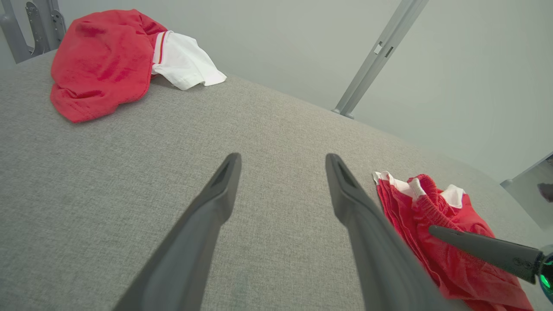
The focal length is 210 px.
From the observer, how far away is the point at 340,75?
2.221 feet

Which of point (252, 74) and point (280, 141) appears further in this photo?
point (252, 74)

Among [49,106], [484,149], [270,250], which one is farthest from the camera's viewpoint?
[484,149]

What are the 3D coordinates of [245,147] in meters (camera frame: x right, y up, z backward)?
(-0.037, 0.001, -0.260)

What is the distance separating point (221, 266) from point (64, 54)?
0.300 metres

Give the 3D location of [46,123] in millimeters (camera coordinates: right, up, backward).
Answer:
(-223, 24, -192)

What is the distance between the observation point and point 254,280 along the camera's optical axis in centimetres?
16.8

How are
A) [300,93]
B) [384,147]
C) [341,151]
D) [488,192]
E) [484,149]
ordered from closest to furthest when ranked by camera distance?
[341,151], [384,147], [488,192], [300,93], [484,149]

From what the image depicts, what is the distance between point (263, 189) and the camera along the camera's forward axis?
0.226 meters

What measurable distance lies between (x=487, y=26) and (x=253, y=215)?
2.736 ft

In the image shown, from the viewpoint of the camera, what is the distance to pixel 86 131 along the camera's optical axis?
0.662ft

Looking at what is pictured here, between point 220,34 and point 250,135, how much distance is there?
47.7 centimetres

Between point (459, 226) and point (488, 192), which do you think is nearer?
point (459, 226)

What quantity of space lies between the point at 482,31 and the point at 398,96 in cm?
28.0

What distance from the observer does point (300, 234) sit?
0.206 meters

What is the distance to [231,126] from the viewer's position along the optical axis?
27.8 centimetres

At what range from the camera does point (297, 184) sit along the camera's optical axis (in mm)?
247

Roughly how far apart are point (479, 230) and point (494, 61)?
2.326 feet

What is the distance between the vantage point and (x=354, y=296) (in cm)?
18.5

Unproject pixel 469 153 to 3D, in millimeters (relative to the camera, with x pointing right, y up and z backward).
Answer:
(811, -22, -848)

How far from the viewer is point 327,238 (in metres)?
0.212

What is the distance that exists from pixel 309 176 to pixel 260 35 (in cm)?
50.9

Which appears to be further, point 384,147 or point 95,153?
point 384,147
